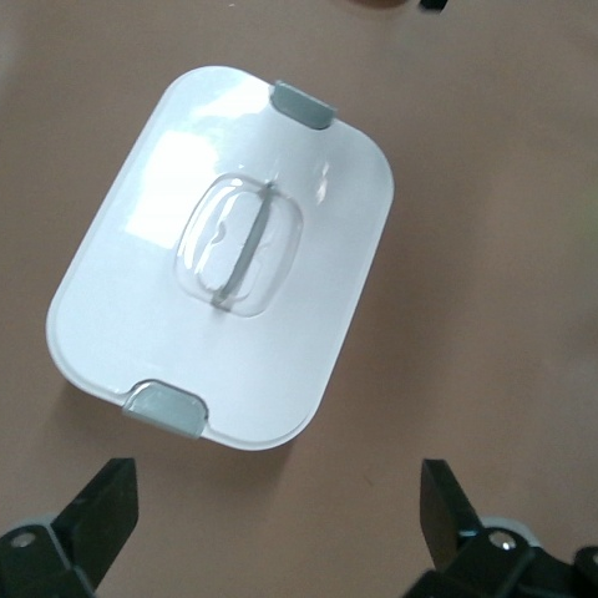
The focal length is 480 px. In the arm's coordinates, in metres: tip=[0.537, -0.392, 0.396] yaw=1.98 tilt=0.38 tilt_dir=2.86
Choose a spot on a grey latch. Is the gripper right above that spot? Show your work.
Grey latch: at (157, 404)
Spot straight below the gripper: (224, 440)
Error right in the image ≈ -0.054 m
Error up in the image ≈ 0.030 m
Image right, in the arm's axes = (cos(yaw), sin(yaw)) = (cos(1.98), sin(1.98)) = (-0.398, 0.917)
Image up, in the arm's axes = (-sin(yaw), cos(yaw)) = (-0.917, -0.398)
Move = error right · image right + error up · image up = -0.054 · (-0.398, 0.917) + 0.030 · (-0.917, -0.398) = (-0.006, -0.061) m
Goal = tip + move = (0.537, -0.392) + (-0.006, -0.061) = (0.531, -0.453) m
Distance to move = √((-0.006)² + (-0.061)²) = 0.061 m
Lined up (within 0.02 m)? 0.061 ≥ 0.02, so no
